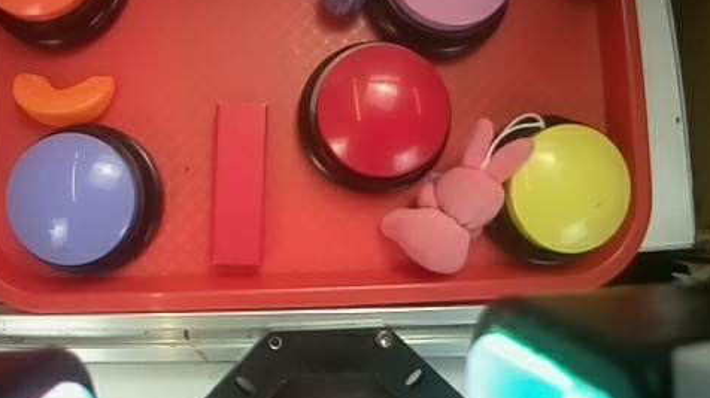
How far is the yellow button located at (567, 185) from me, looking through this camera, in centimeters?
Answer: 26.0cm
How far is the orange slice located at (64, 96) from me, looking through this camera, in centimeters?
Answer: 27.8cm
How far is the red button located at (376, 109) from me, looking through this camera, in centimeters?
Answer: 26.0cm
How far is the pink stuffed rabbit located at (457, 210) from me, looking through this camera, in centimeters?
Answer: 26.4cm
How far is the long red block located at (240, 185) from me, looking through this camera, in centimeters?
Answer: 27.7cm
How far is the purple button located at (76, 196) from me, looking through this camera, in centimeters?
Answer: 25.6cm
